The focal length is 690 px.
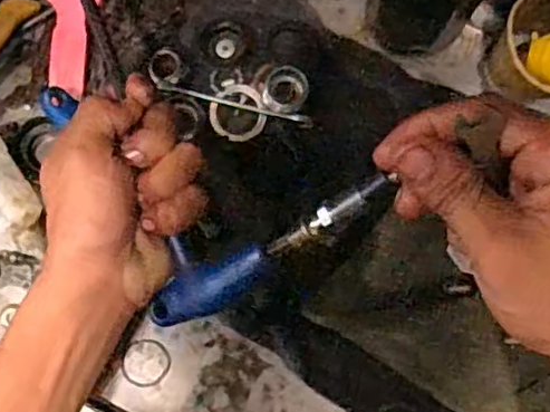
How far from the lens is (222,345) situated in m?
0.508

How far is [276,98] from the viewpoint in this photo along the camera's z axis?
54.7cm

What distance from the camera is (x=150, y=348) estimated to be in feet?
1.660

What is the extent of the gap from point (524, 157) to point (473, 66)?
310mm

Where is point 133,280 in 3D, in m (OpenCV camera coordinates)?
(-0.076, 0.040, 0.364)

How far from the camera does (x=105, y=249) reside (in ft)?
1.151

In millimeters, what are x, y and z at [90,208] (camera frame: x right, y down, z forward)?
(-94, 1, 346)

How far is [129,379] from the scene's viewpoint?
1.640 feet

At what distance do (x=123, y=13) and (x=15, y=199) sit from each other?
0.173 m

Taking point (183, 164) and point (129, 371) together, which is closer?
point (183, 164)

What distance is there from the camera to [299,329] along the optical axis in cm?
50.9

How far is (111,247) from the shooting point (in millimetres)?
352

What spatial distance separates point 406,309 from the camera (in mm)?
507

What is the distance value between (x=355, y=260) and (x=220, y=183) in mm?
118

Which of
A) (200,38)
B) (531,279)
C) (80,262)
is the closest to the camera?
(531,279)

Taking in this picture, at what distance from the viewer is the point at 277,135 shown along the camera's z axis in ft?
1.767

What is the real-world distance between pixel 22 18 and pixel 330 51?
0.799 ft

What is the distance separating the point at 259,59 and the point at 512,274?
332 millimetres

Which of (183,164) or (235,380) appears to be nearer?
(183,164)

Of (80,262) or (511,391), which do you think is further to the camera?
(511,391)

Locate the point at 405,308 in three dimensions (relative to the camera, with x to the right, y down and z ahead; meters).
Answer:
(0.095, 0.076, 0.507)

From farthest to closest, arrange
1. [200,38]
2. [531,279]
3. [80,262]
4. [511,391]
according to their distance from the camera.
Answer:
[200,38] → [511,391] → [80,262] → [531,279]

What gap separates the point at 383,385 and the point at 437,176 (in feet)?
0.869
